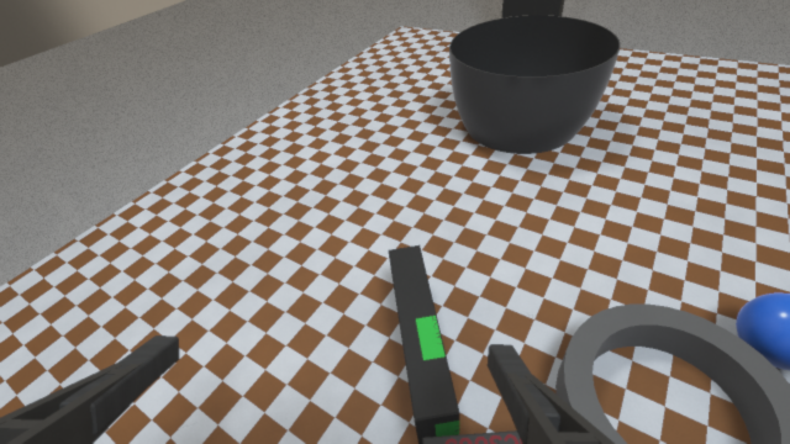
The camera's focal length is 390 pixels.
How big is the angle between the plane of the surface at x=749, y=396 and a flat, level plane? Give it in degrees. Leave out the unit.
90
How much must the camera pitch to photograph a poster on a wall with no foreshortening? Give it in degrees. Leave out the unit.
44
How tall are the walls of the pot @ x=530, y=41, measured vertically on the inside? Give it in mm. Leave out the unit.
80
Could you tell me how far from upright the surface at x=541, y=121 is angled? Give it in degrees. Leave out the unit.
10
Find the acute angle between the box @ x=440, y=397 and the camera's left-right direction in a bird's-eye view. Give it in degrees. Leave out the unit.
83
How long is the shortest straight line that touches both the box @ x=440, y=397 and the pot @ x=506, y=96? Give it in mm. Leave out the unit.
155
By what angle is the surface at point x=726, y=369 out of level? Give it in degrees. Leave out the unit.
90
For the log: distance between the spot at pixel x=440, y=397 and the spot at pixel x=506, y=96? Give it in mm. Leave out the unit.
244
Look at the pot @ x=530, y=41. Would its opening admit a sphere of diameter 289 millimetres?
no
